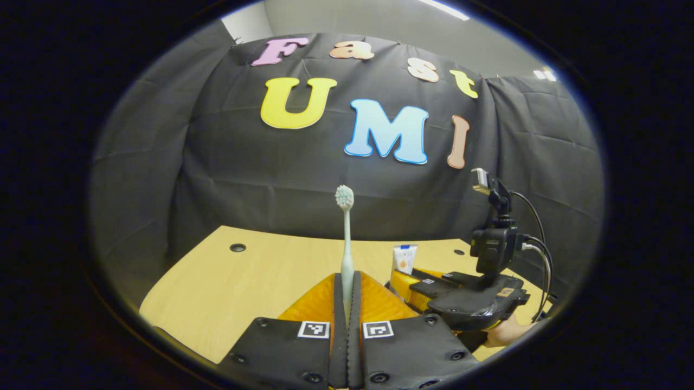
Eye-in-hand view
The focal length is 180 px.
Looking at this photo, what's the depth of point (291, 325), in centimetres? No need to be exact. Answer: Approx. 5 cm.
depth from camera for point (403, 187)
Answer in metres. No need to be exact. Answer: Approx. 0.87 m.
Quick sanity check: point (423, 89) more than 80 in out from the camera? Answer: No.
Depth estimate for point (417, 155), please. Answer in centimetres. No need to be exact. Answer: Approx. 85 cm.
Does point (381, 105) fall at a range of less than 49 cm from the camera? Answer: No.
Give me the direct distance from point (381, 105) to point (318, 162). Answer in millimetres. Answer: Approx. 486 mm.
